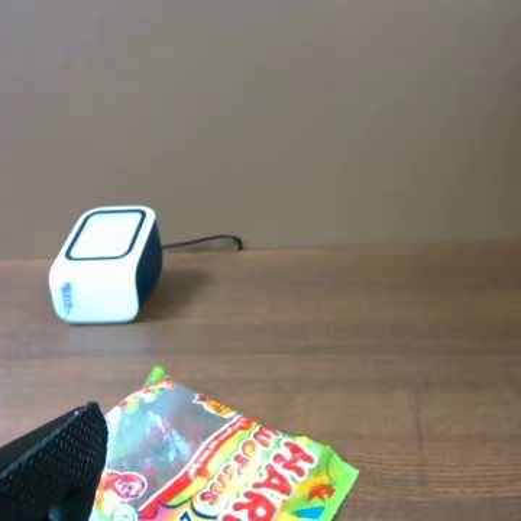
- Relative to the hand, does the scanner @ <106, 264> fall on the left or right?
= left
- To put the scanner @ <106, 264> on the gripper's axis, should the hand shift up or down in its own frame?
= down
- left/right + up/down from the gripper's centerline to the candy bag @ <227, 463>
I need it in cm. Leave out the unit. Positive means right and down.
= [-6.1, +15.1]
